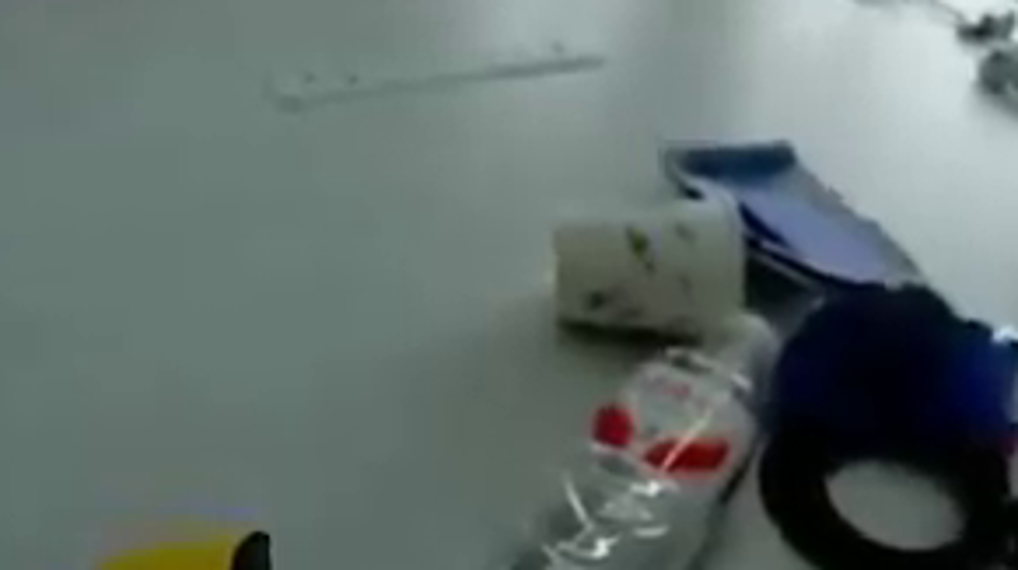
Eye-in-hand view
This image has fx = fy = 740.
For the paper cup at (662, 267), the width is 5.7 centimetres.
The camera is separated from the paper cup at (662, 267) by 32.2 centimetres.
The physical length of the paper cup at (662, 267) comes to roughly 8.2 centimetres.
